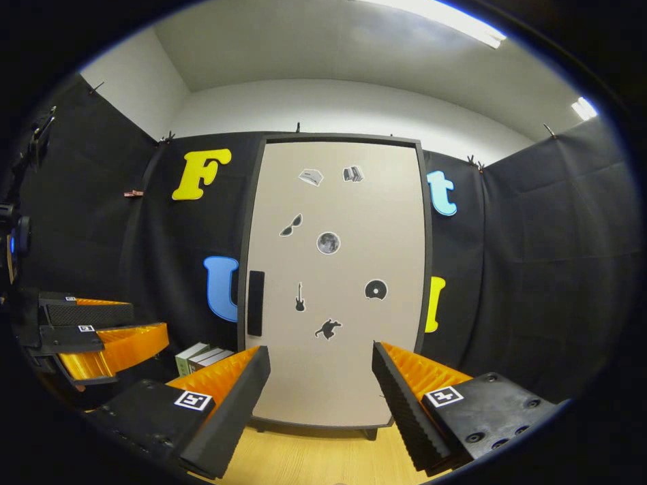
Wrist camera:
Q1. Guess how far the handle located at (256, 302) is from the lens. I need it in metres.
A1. The camera is 0.395 m from the handle located at (256, 302).

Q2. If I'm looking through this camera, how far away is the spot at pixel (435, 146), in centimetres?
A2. The camera is 110.9 cm from the spot at pixel (435, 146).

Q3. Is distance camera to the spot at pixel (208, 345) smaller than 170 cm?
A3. Yes

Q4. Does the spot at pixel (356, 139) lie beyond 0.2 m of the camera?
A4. Yes

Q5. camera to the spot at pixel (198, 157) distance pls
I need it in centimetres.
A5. Approximately 84.7 cm.

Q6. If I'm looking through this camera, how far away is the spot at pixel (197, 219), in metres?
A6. Its depth is about 0.810 m.

